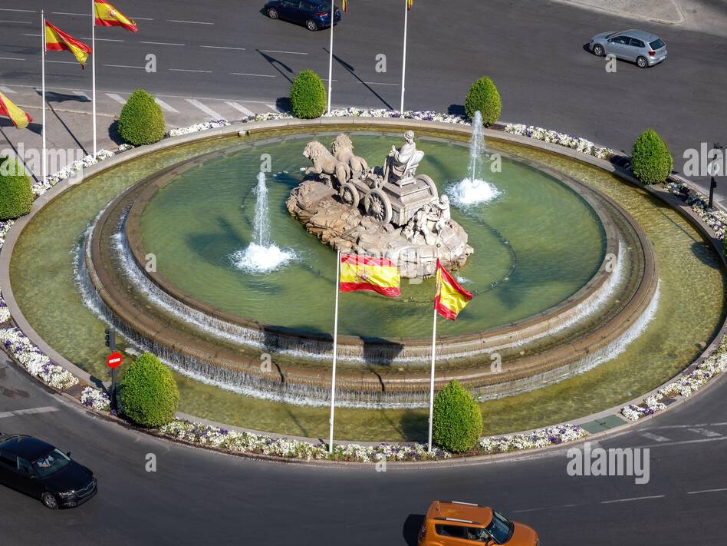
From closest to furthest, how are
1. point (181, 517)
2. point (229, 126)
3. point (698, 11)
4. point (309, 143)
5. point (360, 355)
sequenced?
1. point (181, 517)
2. point (360, 355)
3. point (309, 143)
4. point (229, 126)
5. point (698, 11)

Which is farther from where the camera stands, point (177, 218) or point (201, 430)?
point (177, 218)

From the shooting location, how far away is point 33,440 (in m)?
40.1

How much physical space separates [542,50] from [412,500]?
132ft

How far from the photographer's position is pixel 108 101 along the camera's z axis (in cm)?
6662

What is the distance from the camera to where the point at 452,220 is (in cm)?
5385

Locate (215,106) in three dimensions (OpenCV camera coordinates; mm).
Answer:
(-7462, -8367, 66856)

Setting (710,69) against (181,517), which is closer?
(181,517)

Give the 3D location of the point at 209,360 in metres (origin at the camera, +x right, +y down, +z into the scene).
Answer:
(-5.32, 3.02, 45.78)

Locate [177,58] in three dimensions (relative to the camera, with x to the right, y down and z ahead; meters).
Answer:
(-9.98, -11.48, 71.46)

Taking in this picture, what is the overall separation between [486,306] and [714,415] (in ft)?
30.5

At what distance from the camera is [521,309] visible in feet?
160

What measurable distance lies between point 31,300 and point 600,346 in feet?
70.6

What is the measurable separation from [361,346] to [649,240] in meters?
15.9

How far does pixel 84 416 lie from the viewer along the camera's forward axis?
43670 mm

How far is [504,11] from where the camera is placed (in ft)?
259

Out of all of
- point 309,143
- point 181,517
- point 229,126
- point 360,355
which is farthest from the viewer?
point 229,126

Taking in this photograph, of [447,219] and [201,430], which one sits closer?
[201,430]

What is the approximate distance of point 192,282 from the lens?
49879mm

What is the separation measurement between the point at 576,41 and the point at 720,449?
123 ft

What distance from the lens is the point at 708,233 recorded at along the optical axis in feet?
184

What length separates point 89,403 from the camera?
145ft

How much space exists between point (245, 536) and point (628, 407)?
1441 cm
